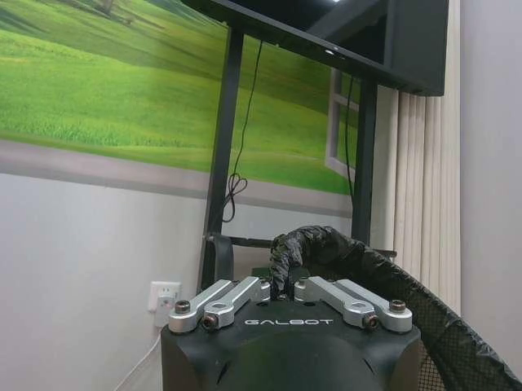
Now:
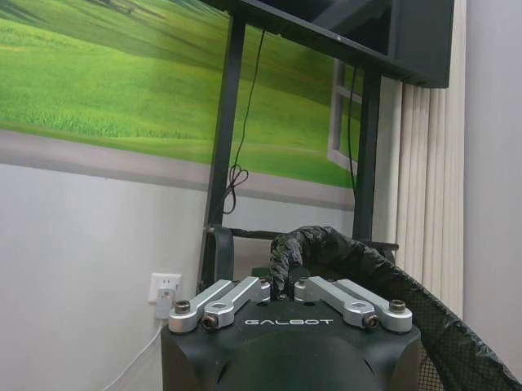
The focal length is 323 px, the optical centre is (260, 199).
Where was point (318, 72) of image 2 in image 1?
[315, 81]
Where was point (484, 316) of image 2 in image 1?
[483, 321]
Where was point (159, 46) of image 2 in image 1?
[158, 56]
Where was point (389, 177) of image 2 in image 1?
[386, 184]
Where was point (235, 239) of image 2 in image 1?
[234, 247]
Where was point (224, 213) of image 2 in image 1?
[223, 221]
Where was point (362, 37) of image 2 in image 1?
[358, 46]
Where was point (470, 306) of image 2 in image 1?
[468, 308]
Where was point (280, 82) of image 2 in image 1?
[277, 91]
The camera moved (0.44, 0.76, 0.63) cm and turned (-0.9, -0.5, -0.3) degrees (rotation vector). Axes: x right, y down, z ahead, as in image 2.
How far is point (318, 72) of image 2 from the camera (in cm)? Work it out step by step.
Match in image 1: (315, 81)
Lens distortion: small
Corrected for the turn = (315, 81) rotated by (0.9, 0.5, 0.3) degrees = (319, 75)
Disparity in y = 75 - 72 = 3 px, too small to triangulate
Estimated depth ~ 117.6 cm
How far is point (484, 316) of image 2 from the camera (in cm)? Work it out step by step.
Match in image 1: (483, 321)
Lens distortion: small
Corrected for the turn = (483, 321) rotated by (0.9, 0.5, 0.3) degrees = (485, 317)
Disparity in x = 485 - 484 = 1 px, too small to triangulate
Estimated depth ~ 114.6 cm
